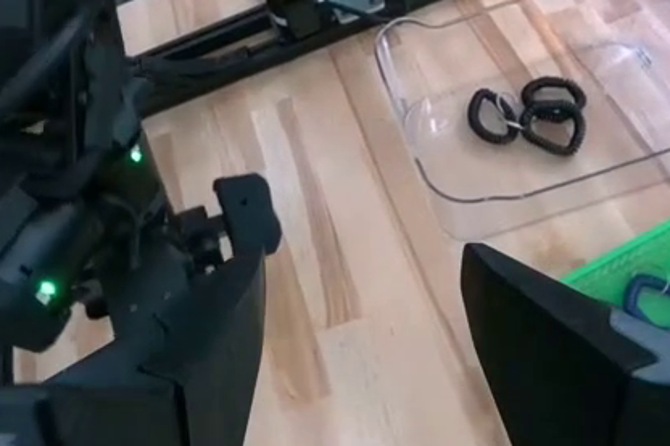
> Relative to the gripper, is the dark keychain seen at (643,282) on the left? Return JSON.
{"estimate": false}
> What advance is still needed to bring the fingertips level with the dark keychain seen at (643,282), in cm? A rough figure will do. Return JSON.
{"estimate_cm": 24}
